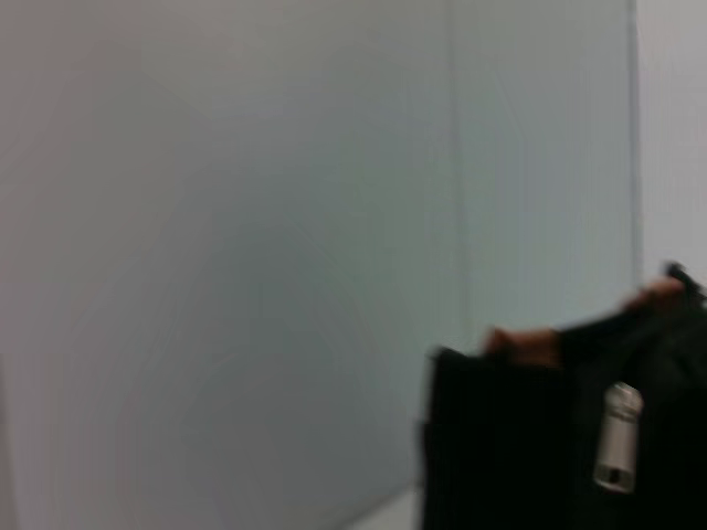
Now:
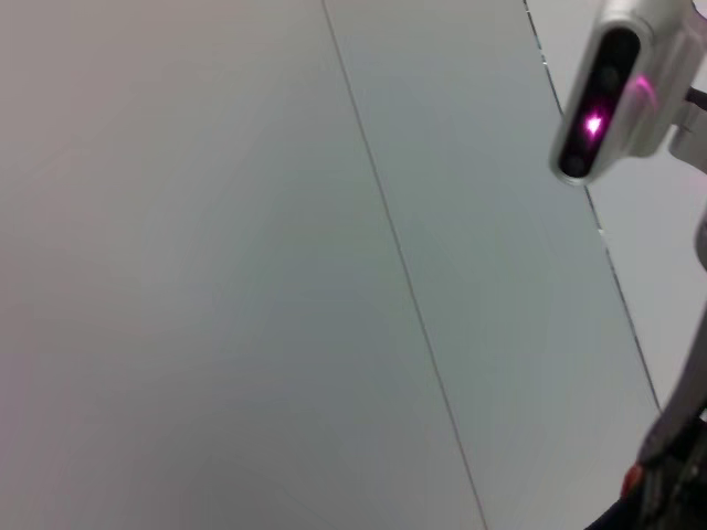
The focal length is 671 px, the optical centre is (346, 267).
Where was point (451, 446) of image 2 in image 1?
[462, 288]
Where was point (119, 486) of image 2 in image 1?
[188, 251]
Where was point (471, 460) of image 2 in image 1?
[476, 305]
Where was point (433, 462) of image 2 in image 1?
[444, 298]
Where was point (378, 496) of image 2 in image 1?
[393, 314]
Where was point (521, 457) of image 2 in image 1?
[519, 313]
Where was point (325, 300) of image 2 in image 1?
[382, 132]
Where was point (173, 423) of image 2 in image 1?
[238, 210]
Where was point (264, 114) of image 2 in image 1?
out of view
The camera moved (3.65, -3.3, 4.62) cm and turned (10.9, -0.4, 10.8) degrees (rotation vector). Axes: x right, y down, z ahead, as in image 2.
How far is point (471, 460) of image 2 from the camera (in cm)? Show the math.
In image 1: (476, 305)
Lens distortion: small
Without the rotation = (476, 305) rotated by (-10.9, 0.4, -10.8) degrees = (501, 409)
Parallax in y = 409 - 460 = -51 px
Pixels from centre = 409 - 267 = 142 px
Depth = (focal length * move down - pixels from centre * move ahead) / parallax = (671 * (-3.3) - 142 * 4.62) / (-51) = (-2214.3 - 656.04) / (-51) = -2870.34 / (-51) = 56.3 cm
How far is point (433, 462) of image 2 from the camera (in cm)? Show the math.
In image 1: (444, 298)
Lens distortion: small
Without the rotation = (444, 298) rotated by (-10.9, 0.4, -10.8) degrees = (468, 408)
Parallax in y = 408 - 462 = -54 px
Pixels from centre = 408 - 267 = 141 px
Depth = (focal length * move down - pixels from centre * move ahead) / parallax = (671 * (-3.3) - 141 * 4.62) / (-54) = (-2214.3 - 651.42) / (-54) = -2865.72 / (-54) = 53.1 cm
